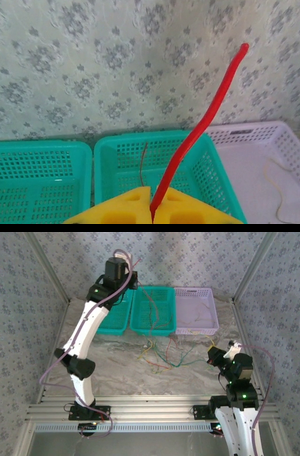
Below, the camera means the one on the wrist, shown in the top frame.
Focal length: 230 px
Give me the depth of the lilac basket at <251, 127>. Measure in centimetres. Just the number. 60.4
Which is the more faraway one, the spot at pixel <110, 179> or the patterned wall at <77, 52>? spot at pixel <110, 179>
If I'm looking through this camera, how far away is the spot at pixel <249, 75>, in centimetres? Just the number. 48.7
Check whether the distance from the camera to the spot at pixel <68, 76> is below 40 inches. yes
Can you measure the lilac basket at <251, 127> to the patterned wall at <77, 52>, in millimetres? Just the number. 476
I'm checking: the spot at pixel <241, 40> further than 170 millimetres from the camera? yes
